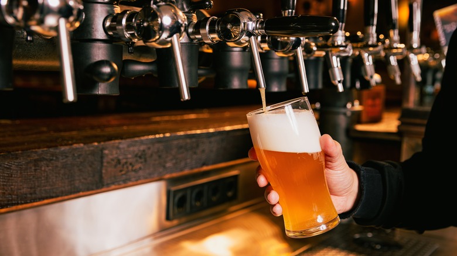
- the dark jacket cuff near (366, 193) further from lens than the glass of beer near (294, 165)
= Yep.
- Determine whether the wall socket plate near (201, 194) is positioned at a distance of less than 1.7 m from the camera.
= Yep.
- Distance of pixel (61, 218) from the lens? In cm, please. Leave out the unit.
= 94.7
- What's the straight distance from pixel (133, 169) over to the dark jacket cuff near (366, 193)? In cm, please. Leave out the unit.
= 32.9
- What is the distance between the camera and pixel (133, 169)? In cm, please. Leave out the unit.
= 101.7
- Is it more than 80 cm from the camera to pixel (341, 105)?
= Yep.
